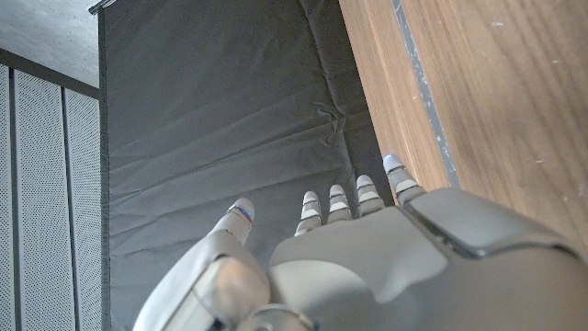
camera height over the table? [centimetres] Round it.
12 centimetres

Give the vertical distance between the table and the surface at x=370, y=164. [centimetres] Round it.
3 centimetres

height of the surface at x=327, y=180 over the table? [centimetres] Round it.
13 centimetres

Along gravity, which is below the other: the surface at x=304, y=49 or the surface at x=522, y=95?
the surface at x=522, y=95

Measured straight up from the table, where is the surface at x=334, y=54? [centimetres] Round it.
4 centimetres

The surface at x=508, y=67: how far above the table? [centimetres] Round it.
0 centimetres

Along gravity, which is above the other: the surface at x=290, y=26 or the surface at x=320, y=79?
the surface at x=290, y=26

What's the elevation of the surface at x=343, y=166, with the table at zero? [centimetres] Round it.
9 centimetres

